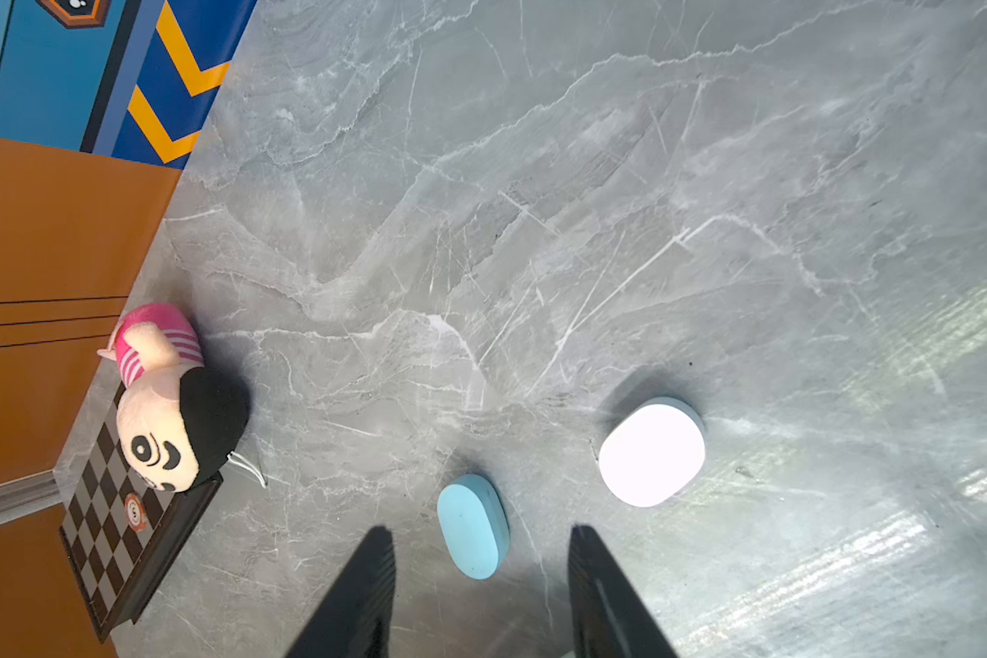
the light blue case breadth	0.045 m
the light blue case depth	0.295 m
